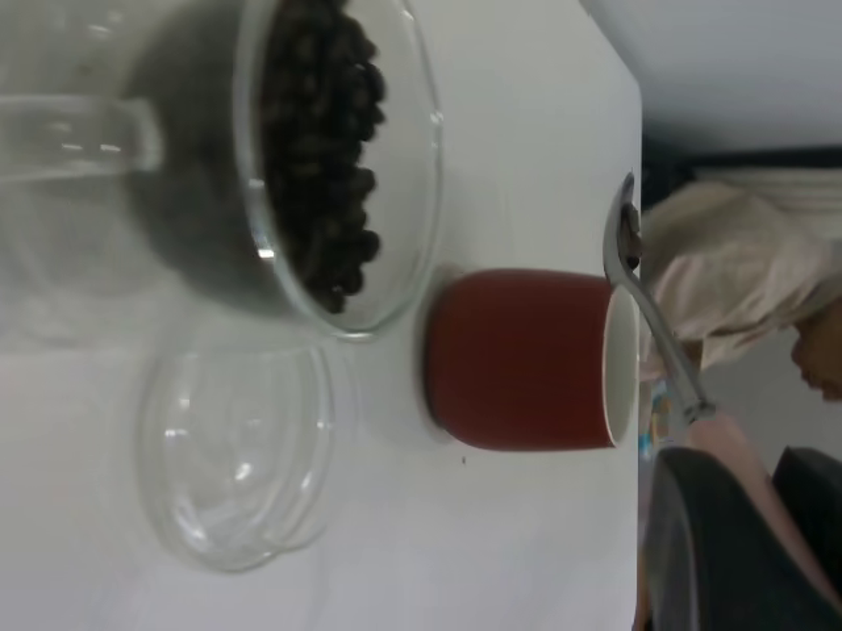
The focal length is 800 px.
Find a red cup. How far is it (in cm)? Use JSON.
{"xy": [530, 362], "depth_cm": 35.4}
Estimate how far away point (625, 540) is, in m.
0.840
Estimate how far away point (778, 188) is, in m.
1.062
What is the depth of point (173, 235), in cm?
16.8
